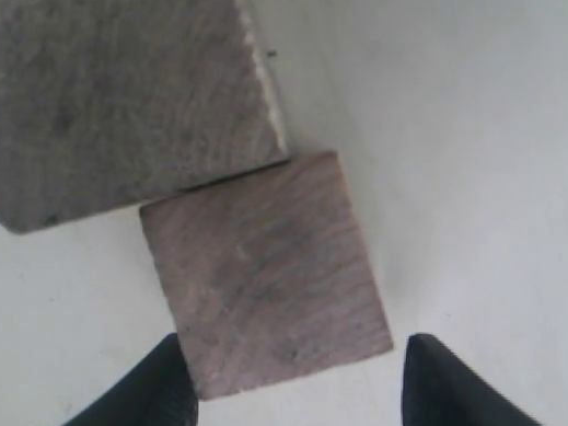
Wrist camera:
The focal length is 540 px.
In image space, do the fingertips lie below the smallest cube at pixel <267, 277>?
Yes.
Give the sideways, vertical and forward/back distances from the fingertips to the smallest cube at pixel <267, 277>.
Left: 0.3 inches / up: 1.2 inches / back: 0.5 inches.
